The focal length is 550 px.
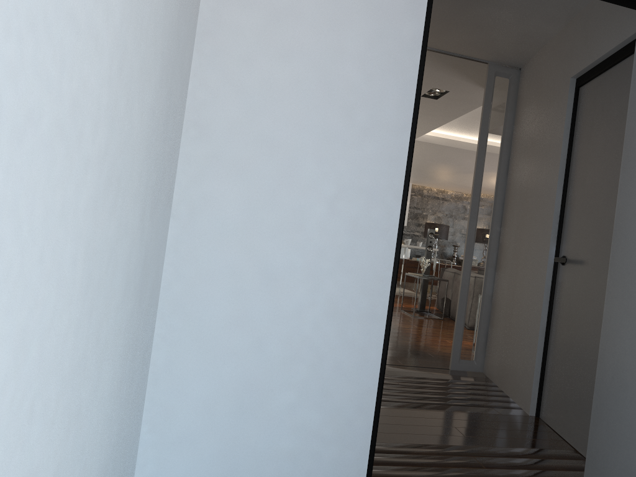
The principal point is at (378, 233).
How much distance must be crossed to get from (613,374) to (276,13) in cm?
180

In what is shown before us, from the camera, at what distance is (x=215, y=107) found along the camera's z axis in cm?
180

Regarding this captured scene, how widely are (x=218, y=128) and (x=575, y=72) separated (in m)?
2.38

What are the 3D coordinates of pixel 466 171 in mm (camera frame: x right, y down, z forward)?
(1653, -1151, 10249)

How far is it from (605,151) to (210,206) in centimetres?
212

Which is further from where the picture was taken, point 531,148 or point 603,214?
point 531,148

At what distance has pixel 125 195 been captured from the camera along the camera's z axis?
1043 millimetres

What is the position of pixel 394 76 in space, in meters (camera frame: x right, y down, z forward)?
(0.06, -0.56, 1.95)

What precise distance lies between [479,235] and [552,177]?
107cm

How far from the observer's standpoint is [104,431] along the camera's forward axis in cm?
115

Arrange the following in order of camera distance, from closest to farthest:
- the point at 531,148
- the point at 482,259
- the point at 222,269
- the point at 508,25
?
the point at 222,269 < the point at 508,25 < the point at 531,148 < the point at 482,259

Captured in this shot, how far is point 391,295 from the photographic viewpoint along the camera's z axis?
1.98m

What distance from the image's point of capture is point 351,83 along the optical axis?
191 centimetres

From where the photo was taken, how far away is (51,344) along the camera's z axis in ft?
2.35

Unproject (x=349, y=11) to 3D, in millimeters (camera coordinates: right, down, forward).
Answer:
(-97, -773, 1906)

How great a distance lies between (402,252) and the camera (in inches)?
500

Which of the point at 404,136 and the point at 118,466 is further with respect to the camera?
the point at 404,136

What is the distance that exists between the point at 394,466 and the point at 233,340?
3.12 ft

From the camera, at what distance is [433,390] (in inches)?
143

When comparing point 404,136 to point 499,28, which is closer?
point 404,136

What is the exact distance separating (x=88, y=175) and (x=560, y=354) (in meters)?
2.87

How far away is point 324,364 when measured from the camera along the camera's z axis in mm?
1894

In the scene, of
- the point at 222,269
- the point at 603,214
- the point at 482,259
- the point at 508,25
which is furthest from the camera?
the point at 482,259
